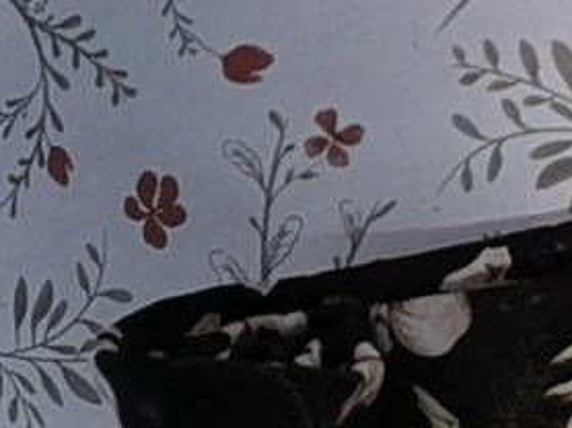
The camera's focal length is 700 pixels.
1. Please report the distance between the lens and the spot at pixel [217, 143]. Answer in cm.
15.5
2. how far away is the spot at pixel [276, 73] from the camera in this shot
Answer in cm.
14.9
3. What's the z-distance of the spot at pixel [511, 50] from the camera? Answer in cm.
13.0
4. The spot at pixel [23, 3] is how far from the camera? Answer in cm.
17.7
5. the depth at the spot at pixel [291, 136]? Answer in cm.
14.8
